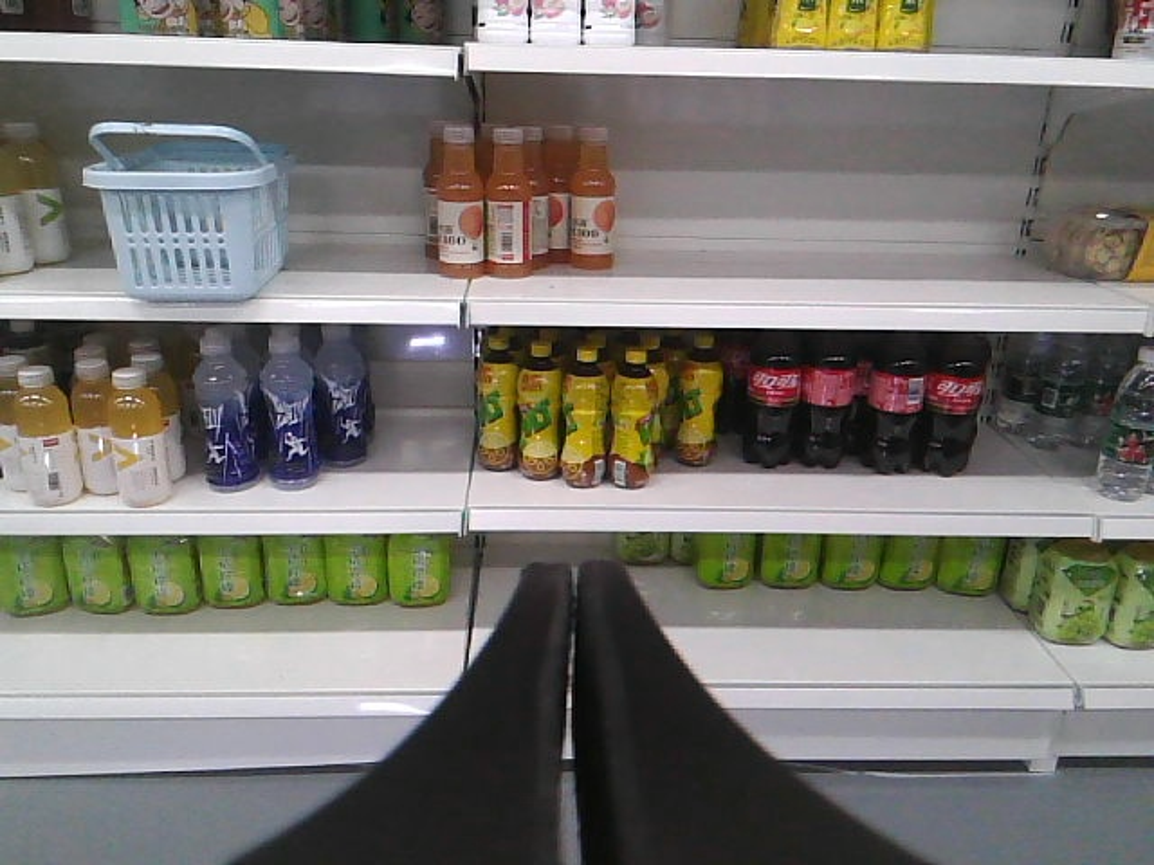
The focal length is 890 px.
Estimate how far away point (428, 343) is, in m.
1.500
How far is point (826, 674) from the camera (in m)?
1.305
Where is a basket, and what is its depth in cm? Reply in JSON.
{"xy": [199, 202], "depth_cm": 101.2}
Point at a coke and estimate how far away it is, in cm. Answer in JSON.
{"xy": [776, 361], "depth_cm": 130.7}
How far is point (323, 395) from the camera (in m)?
1.294
